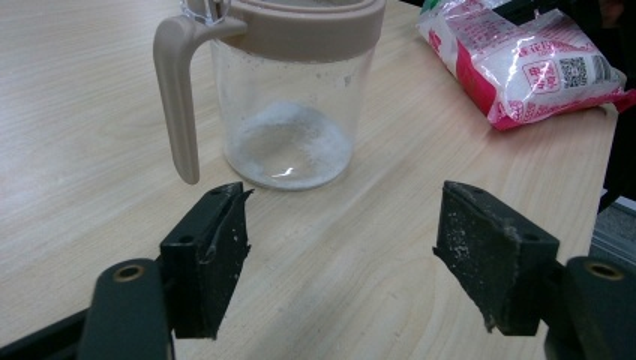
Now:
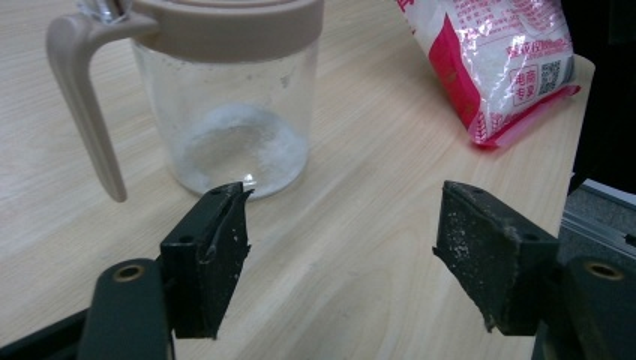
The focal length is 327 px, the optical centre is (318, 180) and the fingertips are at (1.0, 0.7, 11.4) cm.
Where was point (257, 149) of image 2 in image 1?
[303, 144]
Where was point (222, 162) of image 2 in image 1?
[274, 154]
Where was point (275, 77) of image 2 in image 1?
[339, 76]
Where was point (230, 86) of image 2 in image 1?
[299, 82]
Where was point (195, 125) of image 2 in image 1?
[257, 117]
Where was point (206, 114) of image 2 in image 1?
[271, 107]
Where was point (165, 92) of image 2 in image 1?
[238, 85]
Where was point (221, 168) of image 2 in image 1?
[273, 159]
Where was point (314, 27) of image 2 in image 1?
[375, 34]
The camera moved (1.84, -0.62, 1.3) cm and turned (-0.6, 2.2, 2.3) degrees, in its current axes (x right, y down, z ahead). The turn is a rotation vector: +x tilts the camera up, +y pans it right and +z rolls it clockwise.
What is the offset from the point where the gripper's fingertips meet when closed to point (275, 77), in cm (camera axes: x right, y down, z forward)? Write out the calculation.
In image 1: (339, 76)
Lens distortion: small
With the camera's turn undone = (339, 76) rotated by (0.6, -2.2, -2.3) degrees = (322, 72)
Parallax in x = 322 − 275 = 47 px
Pixels from centre = 322 − 318 = 4 px
Depth = (focal length × move right − pixels from centre × move ahead) / parallax = (327 × 1.84 − 4 × 1.3) / 47 = (601.68 − 5.2) / 47 = 596.48 / 47 = 12.7 cm
Right of the camera = (x − centre x) × depth / focal length = (275 − 318) × 12.7 / 327 = -1.7 cm
Down from the camera = (y − centre y) × depth / focal length = (77 − 180) × 12.7 / 327 = -4.0 cm
Offset = (right, down, depth) − fingertips = (-1.7, -4.0, 12.7) − (1.0, 0.7, 11.4) = (-2.7, -4.7, 1.3) cm
Between the fingers? no
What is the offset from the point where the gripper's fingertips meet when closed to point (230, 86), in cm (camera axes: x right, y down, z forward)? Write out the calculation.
In image 1: (299, 82)
Lens distortion: small
With the camera's turn undone = (299, 82) rotated by (0.6, -2.2, -2.3) degrees = (282, 79)
Parallax in x = 282 − 230 = 52 px
Pixels from centre = 282 − 318 = -36 px
Depth = (focal length × move right − pixels from centre × move ahead) / parallax = (327 × 1.84 − (-36) × 1.3) / 52 = (601.68 − (-46.8)) / 52 = 648.48 / 52 = 12.5 cm
Right of the camera = (x − centre x) × depth / focal length = (230 − 318) × 12.5 / 327 = -3.4 cm
Down from the camera = (y − centre y) × depth / focal length = (86 − 180) × 12.5 / 327 = -3.6 cm
Offset = (right, down, depth) − fingertips = (-3.4, -3.6, 12.5) − (1.0, 0.7, 11.4) = (-4.4, -4.3, 1.1) cm
Between the fingers? no
